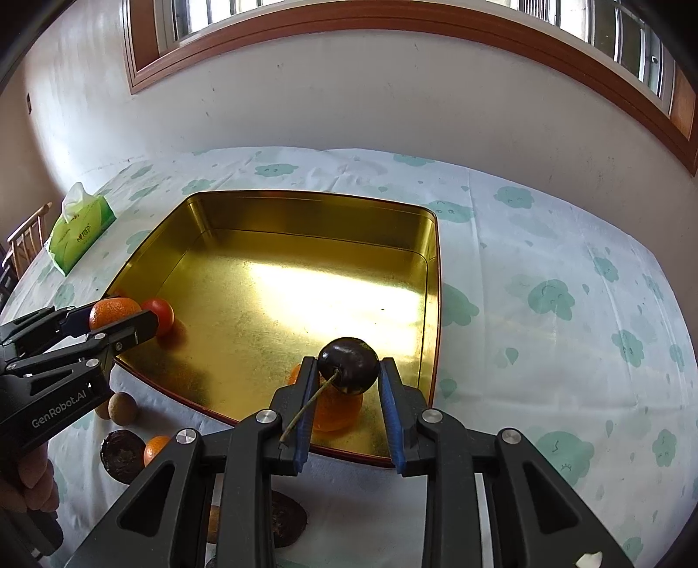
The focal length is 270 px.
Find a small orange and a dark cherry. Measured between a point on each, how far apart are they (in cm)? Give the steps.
Small orange: pixel (117, 310), depth: about 12.5 cm
Dark cherry: pixel (352, 355), depth: about 11.2 cm
Offset across the image: about 15.2 cm
Depth offset = 12.5 - 11.2 = 1.3 cm
Distance = sqrt(offset across the image^2 + depth offset^2) = sqrt(15.2^2 + 1.3^2) = 15.3 cm
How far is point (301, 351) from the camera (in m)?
0.177
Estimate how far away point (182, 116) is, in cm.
50.9
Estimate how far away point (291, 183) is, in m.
0.322
